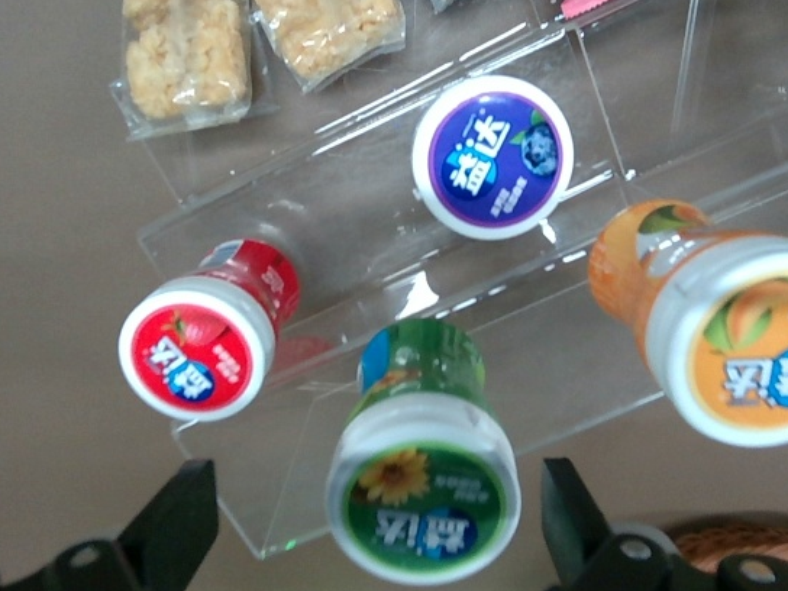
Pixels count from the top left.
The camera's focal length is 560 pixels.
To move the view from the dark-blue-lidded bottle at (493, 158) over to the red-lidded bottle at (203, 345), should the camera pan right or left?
Left.
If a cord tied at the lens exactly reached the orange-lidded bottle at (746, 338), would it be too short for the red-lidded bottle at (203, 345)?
Yes.
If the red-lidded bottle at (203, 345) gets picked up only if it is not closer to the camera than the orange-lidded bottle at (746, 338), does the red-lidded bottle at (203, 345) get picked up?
Yes.
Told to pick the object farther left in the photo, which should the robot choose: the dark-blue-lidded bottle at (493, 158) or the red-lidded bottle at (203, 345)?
The red-lidded bottle.
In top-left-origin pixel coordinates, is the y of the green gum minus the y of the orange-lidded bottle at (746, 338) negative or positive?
Positive.
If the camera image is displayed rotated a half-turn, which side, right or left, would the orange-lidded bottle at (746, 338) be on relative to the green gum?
Left.
